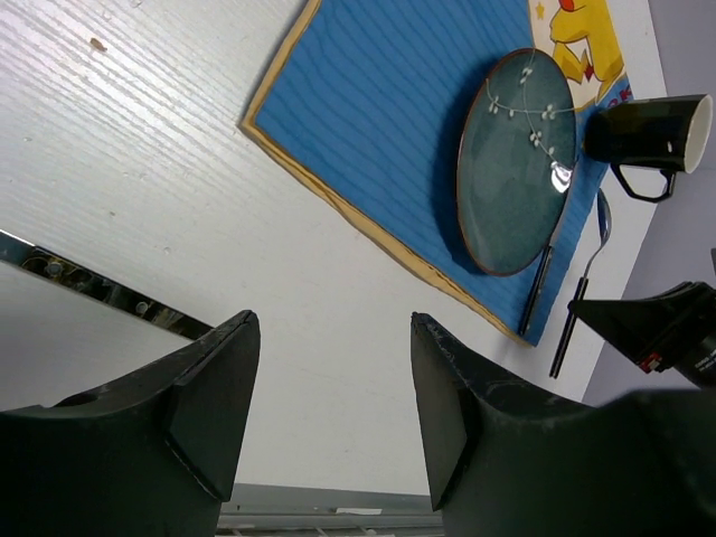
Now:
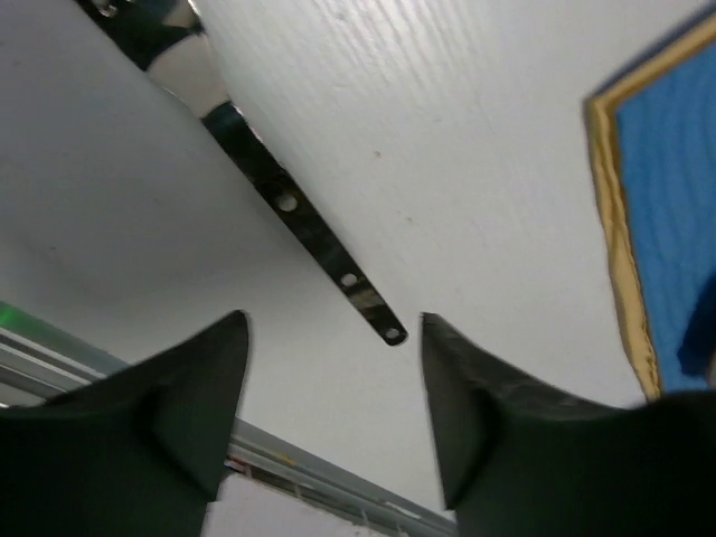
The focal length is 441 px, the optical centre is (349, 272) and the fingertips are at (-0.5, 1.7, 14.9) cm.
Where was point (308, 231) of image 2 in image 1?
[83, 283]
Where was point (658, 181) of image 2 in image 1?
[329, 152]
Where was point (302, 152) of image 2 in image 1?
[53, 233]
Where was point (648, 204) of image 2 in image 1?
[333, 169]
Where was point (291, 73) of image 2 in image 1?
[12, 185]
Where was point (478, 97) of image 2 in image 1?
[161, 151]
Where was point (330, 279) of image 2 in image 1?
[127, 313]
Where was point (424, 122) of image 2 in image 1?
[133, 180]
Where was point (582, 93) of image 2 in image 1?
[234, 121]
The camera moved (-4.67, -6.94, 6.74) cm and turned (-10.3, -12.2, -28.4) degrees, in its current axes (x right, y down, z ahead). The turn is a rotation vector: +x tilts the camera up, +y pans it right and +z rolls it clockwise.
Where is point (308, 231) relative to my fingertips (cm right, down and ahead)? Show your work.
In image 1: (83, 283)
Lens distortion: small
Without the rotation = (83, 283) rotated by (10.3, 12.2, 28.4) degrees = (231, 110)
Parallax in y = 110 − 231 = -121 px
Pixels from centre = 110 − 272 = -162 px
Depth = (focal length × move down − pixels from centre × move ahead) / parallax = (441 × (-6.94) − (-162) × 6.74) / (-121) = (-3060.54 − (-1091.88)) / (-121) = -1968.66 / (-121) = 16.3 cm
Right of the camera = (x − centre x) × depth / focal length = (308 − 349) × 16.3 / 441 = -1.5 cm
Down from the camera = (y − centre y) × depth / focal length = (231 − 272) × 16.3 / 441 = -1.5 cm
From the fingertips = (right, down, depth) − fingertips = (-1.5, -1.5, 16.3) − (-0.5, 1.7, 14.9) = (-1.0, -3.2, 1.4) cm
Would closing now pinch that exact spot? no
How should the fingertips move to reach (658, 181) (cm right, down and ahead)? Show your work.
In image 1: (329, 152)
Lens distortion: small
Without the rotation = (329, 152) rotated by (10.3, 12.2, 28.4) degrees = (508, 89)
Parallax in x = 508 − 658 = -150 px
Pixels from centre = 508 − 349 = 159 px
Depth = (focal length × move right − pixels from centre × move ahead) / parallax = (441 × (-4.67) − 159 × 6.74) / (-150) = (-2059.47 − 1071.66) / (-150) = -3131.13 / (-150) = 20.9 cm
Right of the camera ≈ 14.9 cm
Down from the camera ≈ -4.4 cm
From the fingertips = (right, down, depth) − fingertips = (14.9, -4.4, 20.9) − (-0.5, 1.7, 14.9) = (15.4, -6.1, 6.0) cm
Would closing now pinch that exact spot? no
